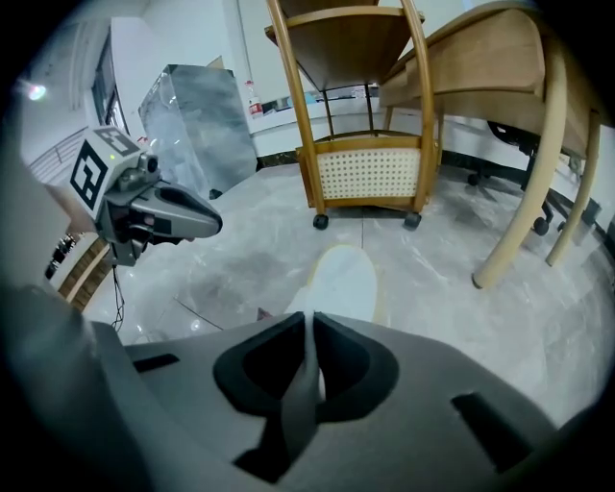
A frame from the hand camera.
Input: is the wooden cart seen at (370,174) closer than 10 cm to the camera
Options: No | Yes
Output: No
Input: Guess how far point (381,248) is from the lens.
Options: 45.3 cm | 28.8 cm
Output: 28.8 cm
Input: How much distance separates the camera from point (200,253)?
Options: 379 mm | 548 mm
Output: 379 mm
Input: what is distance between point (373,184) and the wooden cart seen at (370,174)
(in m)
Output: 0.025 m
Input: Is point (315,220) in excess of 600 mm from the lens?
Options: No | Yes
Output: No
